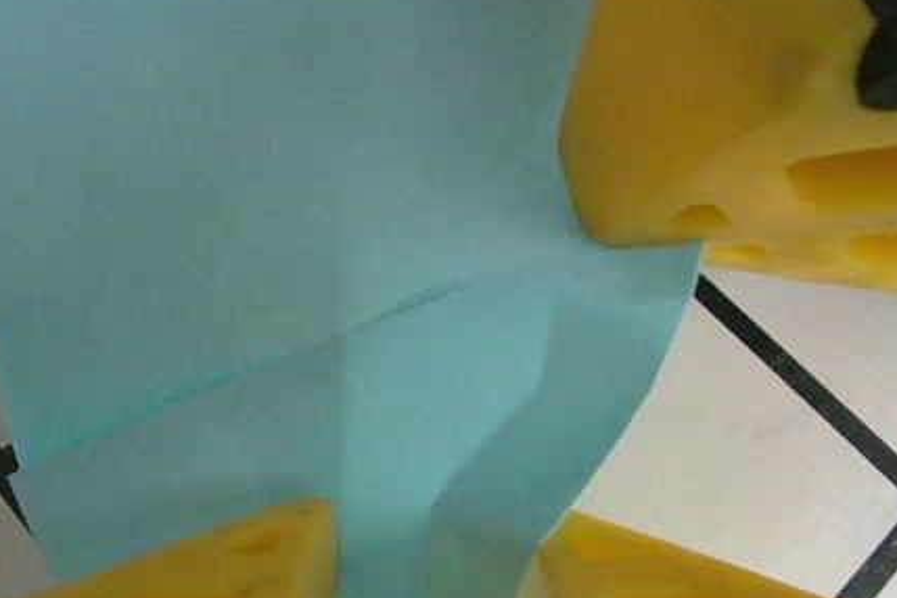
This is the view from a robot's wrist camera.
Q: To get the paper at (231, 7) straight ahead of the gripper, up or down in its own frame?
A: up
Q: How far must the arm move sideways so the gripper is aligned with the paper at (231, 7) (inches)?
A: 1.3 left
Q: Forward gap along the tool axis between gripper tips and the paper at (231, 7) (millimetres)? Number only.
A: 79
